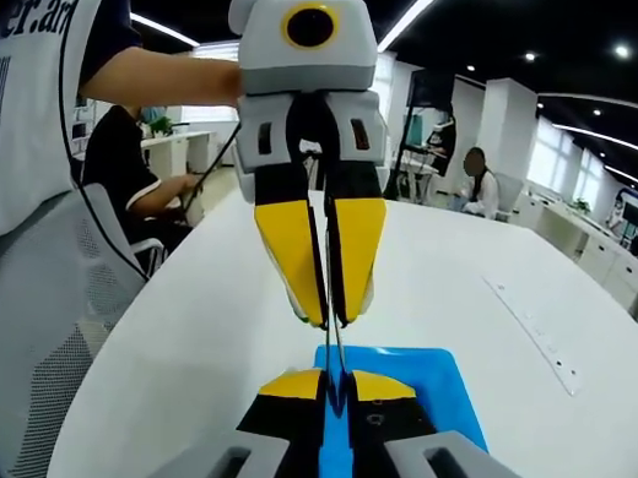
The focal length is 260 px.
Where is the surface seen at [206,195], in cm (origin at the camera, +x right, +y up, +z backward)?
(-135.2, 53.2, -289.3)

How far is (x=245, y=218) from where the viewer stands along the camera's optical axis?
0.557m

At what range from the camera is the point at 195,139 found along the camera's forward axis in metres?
3.440

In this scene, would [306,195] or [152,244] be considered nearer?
[306,195]

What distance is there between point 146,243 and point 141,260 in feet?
0.186

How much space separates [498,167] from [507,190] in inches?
61.60

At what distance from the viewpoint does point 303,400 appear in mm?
77

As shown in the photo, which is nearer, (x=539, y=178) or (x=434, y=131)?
(x=434, y=131)

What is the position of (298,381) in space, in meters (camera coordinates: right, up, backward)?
(-0.009, -0.055, -0.090)

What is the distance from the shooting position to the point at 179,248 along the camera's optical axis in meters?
0.409

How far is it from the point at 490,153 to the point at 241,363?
4.402 meters

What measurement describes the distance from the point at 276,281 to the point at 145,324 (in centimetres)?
19.2

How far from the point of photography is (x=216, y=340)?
250 mm

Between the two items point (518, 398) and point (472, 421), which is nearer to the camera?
point (472, 421)

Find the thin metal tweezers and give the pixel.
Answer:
(335, 347)

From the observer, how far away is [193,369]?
209 mm

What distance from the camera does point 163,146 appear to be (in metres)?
2.693

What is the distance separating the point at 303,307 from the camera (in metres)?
0.087
